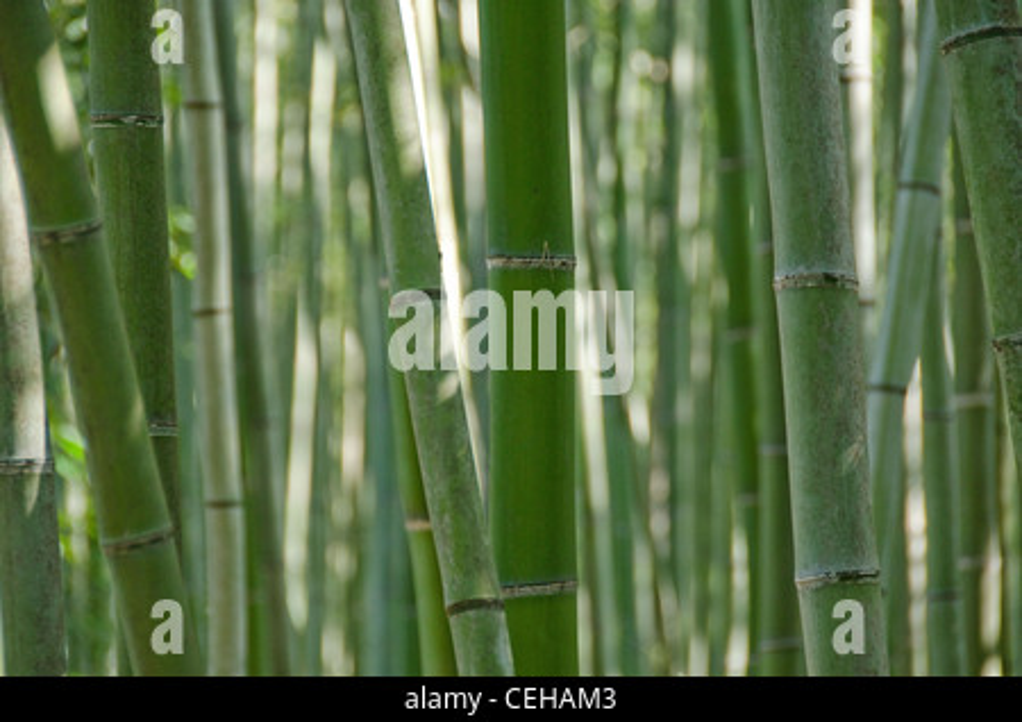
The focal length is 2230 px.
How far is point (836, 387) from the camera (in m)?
2.933
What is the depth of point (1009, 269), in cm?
287.6
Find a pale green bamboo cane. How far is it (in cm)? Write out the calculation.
Location: (970, 423)
Opposite edges: (957, 141), (975, 673)
Size in pixels = √((975 - 957)² + (673 - 141)²) = 532 px
True size ≈ 113.9 cm
Depth = focal length · true size / size in pixels = 2230 · 113.9 / 532 = 477.4 cm
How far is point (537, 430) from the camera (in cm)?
298.1
